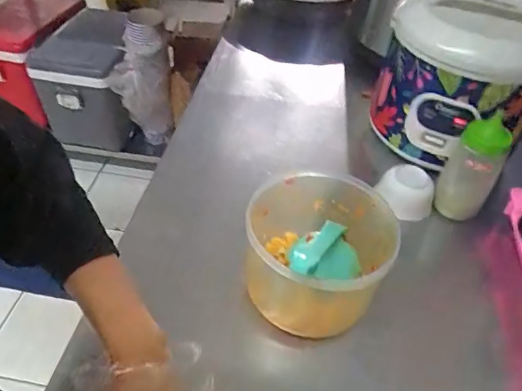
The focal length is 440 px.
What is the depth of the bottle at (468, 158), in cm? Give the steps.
Endpoints: (501, 111), (444, 216)
True size ≈ 17.2 cm
Size in pixels = √((501 − 444)² + (216 − 111)²) = 119 px
Depth = focal length × true size / size in pixels = 440 × 17.2 / 119 = 63.6 cm
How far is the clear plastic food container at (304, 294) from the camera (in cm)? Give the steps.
Endpoints: (320, 171), (320, 338)
True size ≈ 20.0 cm
Size in pixels = 338 − 171 = 167 px
Depth = focal length × true size / size in pixels = 440 × 20.0 / 167 = 52.7 cm
